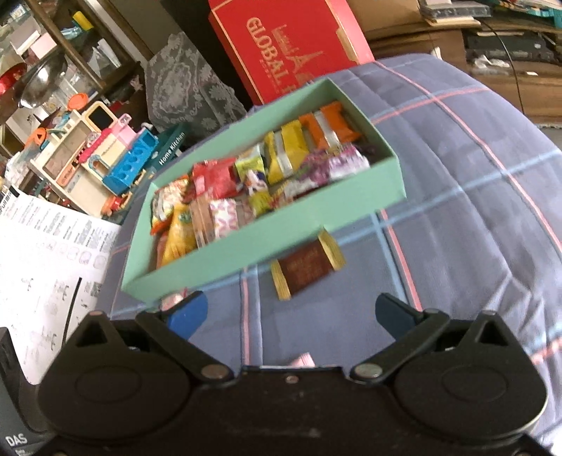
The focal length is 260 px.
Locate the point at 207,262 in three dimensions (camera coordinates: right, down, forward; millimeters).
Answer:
(-93, 34, 280)

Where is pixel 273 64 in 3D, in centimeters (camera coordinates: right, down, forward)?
(-4.3, -42.1, 55.9)

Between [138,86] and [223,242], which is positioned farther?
[138,86]

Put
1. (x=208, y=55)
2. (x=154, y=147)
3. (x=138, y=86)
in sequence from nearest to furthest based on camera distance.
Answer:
(x=208, y=55) → (x=154, y=147) → (x=138, y=86)

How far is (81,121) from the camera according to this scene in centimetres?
72.1

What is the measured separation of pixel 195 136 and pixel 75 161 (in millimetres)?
569

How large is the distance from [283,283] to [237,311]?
6.2cm

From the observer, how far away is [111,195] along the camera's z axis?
86.6 cm

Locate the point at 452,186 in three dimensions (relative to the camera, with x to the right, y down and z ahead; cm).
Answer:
(16.4, -4.6, 22.6)

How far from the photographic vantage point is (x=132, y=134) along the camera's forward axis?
91.2 centimetres

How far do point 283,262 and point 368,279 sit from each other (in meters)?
0.09

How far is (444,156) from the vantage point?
248mm

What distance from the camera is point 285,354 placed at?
0.720 feet

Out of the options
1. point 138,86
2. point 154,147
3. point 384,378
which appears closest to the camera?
point 384,378

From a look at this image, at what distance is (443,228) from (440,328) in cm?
17.3

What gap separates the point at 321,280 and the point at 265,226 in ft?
0.24

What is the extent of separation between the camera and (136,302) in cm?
36.7

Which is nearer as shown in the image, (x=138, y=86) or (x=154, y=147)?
(x=154, y=147)

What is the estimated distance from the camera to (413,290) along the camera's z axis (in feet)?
0.65

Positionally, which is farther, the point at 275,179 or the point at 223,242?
the point at 275,179

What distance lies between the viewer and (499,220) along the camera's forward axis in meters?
0.18

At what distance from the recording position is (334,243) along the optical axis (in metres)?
0.25

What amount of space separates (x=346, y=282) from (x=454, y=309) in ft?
0.33
